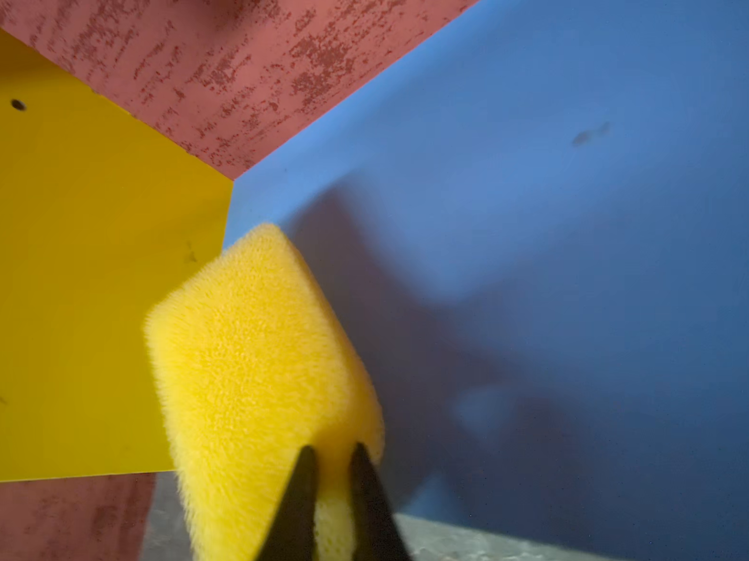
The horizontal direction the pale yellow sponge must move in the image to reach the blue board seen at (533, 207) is right.
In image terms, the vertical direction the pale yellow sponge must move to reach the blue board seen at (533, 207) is up.
